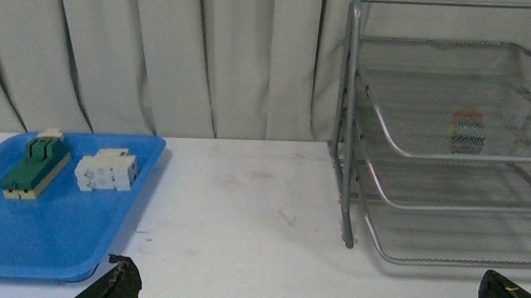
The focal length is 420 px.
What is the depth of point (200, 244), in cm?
50.4
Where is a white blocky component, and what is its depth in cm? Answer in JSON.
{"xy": [111, 169], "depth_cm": 58.3}
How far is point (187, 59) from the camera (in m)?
0.66
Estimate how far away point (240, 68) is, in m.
0.67
